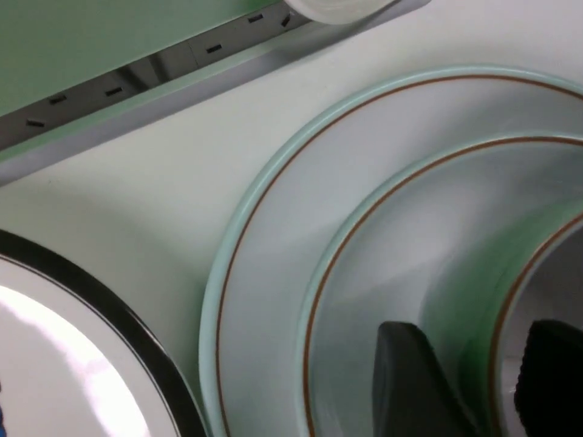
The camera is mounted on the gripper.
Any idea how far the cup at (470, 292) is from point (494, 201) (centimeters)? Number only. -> 2.9
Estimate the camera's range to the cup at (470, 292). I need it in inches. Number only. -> 6.7
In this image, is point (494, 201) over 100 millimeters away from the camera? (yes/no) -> yes
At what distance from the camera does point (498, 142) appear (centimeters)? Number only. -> 17.2
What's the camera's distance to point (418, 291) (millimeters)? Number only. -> 170
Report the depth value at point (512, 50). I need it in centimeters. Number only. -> 19.2
